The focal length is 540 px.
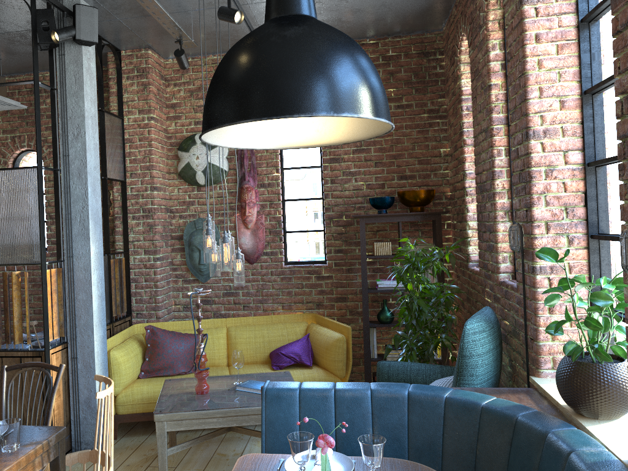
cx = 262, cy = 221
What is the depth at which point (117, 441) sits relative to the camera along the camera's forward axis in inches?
164

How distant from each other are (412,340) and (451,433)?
53.7 inches

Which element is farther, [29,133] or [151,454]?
[29,133]

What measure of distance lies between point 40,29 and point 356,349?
148 inches

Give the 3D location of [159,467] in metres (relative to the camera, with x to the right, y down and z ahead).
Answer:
(-0.62, 1.50, 3.29)

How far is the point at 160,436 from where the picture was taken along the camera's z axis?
3290 millimetres

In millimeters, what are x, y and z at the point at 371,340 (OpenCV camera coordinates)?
(961, 1050, 4765)

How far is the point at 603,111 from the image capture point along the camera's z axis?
2.46 m

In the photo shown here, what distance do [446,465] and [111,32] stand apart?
13.4 feet

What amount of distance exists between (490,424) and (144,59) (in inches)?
166

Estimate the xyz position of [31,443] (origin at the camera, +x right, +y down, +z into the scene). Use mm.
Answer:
(-993, 954, 2328)

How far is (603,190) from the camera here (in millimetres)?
2488

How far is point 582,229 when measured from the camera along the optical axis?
258cm

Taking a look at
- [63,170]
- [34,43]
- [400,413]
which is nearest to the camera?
[400,413]

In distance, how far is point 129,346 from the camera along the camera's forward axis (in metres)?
4.47

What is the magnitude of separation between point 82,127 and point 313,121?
8.77 ft

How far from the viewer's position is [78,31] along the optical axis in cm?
374

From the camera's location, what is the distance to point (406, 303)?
377 cm

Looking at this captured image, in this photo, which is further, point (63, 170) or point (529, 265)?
point (63, 170)

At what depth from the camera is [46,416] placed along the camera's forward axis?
288cm

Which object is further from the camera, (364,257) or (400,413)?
(364,257)

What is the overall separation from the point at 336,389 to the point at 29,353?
2.25 m

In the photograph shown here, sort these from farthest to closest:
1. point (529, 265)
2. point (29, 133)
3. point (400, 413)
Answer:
point (29, 133), point (529, 265), point (400, 413)
